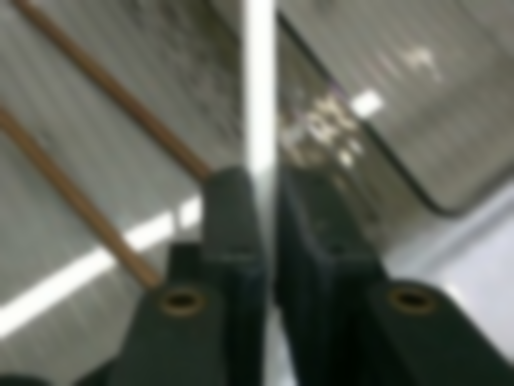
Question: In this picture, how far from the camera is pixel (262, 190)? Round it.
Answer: 10 cm

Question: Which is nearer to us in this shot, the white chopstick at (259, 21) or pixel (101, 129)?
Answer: the white chopstick at (259, 21)

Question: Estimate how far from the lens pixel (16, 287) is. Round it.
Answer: 23 cm

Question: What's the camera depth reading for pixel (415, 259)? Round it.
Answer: 27 cm

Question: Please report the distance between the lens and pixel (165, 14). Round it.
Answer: 27 cm

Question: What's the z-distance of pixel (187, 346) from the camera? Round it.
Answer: 6 cm

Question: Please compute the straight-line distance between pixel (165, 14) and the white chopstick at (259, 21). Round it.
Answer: 19 cm

